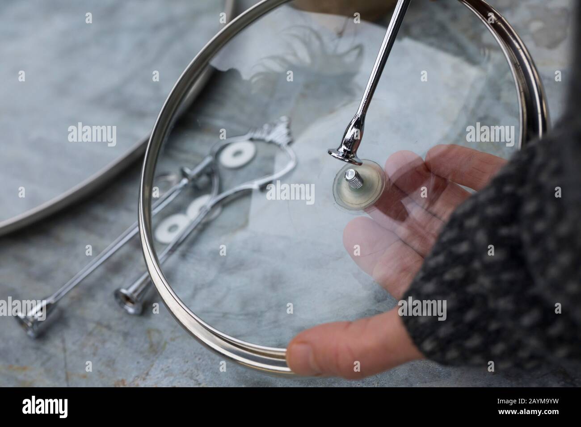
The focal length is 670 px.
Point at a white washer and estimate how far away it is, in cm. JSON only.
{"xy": [237, 154], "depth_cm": 37.8}
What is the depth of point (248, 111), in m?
0.379
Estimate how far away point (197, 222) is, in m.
0.355
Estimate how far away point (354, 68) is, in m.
0.336
